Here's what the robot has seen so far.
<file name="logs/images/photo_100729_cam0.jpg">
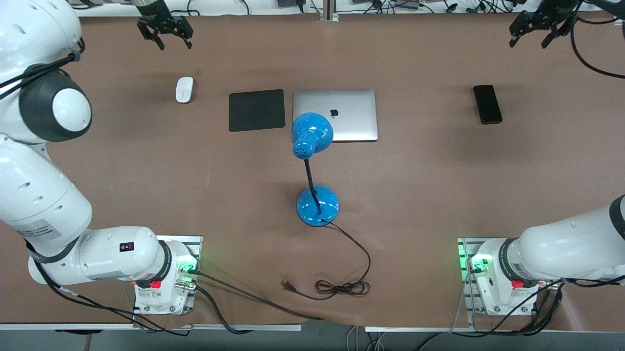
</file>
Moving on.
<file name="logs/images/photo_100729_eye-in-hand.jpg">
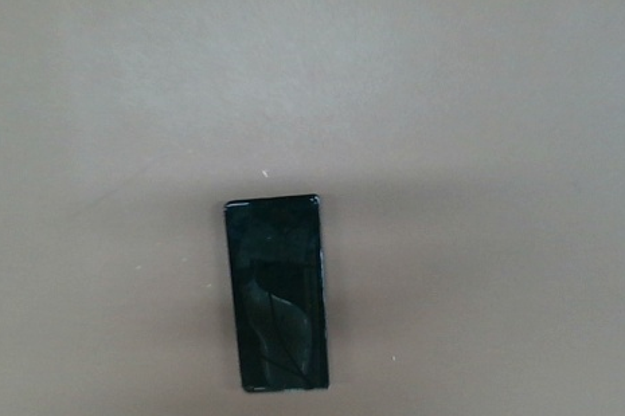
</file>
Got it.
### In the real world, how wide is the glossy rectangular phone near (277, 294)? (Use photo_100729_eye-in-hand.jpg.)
7.0 cm

